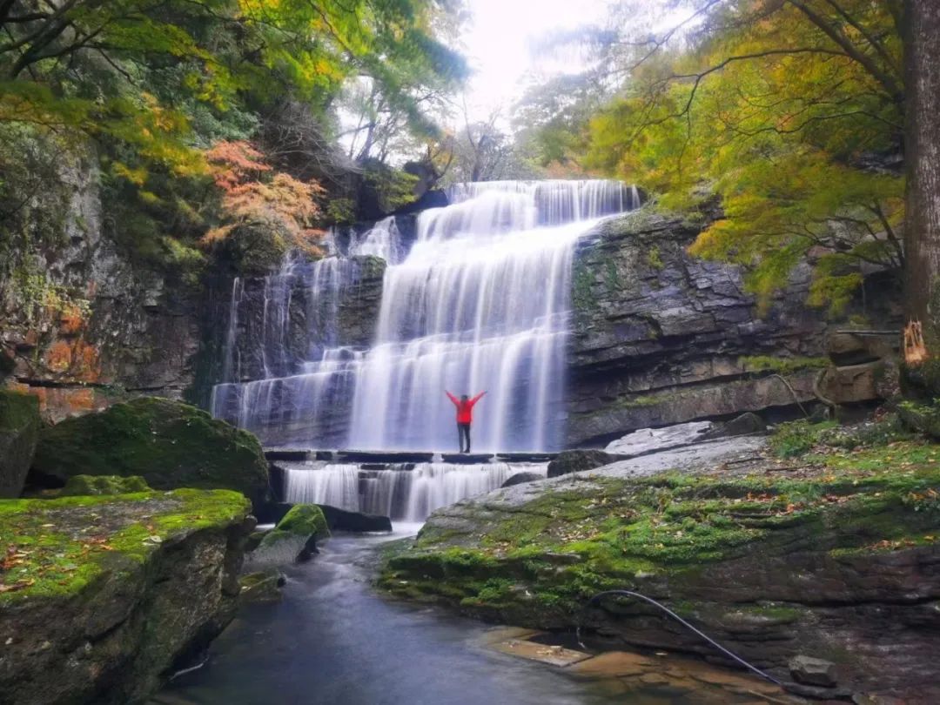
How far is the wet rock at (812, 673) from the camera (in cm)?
406.6
